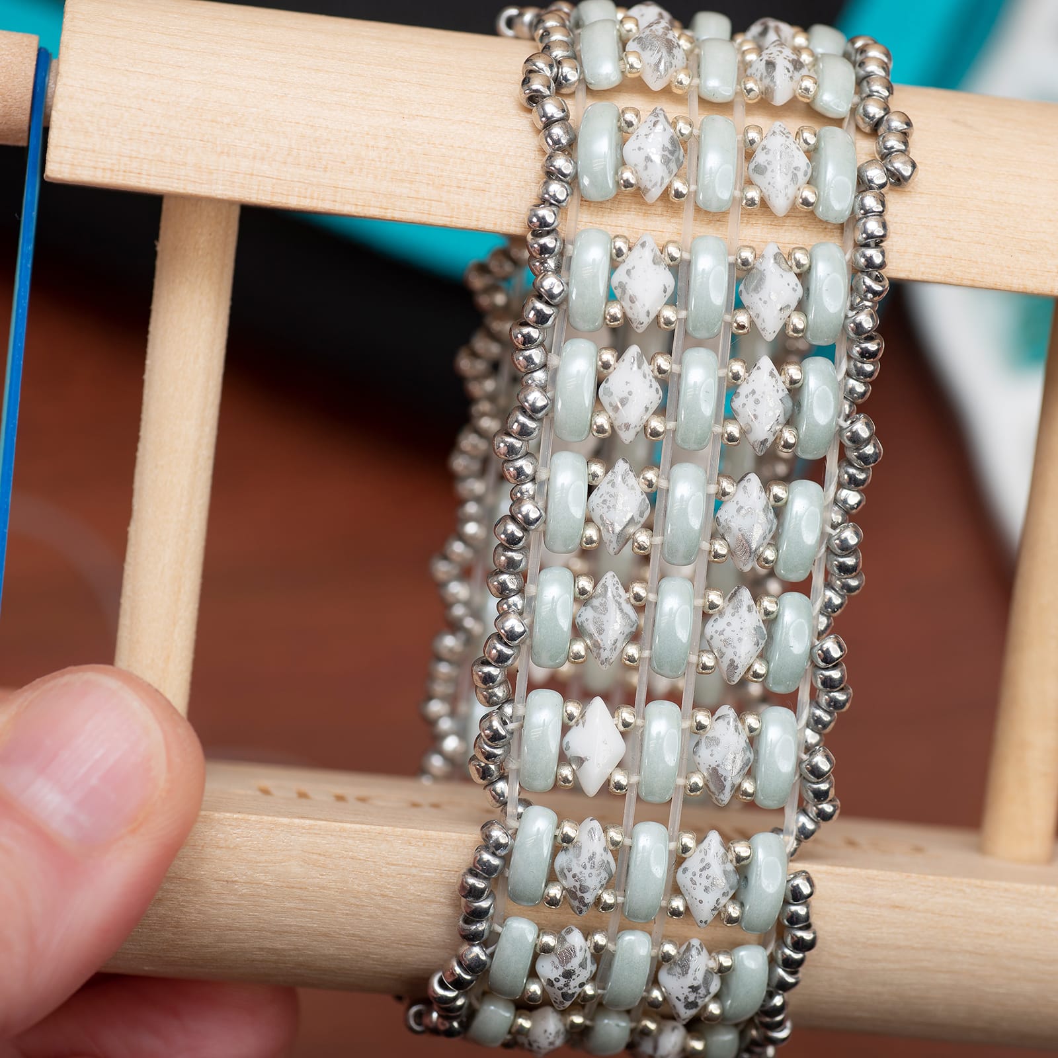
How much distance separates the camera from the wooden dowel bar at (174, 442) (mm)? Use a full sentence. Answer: The wooden dowel bar at (174, 442) appears at a camera distance of 143 millimeters.
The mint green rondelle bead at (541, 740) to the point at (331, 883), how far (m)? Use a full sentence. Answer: Taking depth into account, the mint green rondelle bead at (541, 740) and the point at (331, 883) are 0.020 meters apart.
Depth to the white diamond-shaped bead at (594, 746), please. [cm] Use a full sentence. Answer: The white diamond-shaped bead at (594, 746) sits 14.3 centimeters from the camera.
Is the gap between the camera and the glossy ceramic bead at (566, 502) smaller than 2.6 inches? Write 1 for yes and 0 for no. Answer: 0
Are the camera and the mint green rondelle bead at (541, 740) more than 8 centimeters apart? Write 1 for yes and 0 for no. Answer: 1
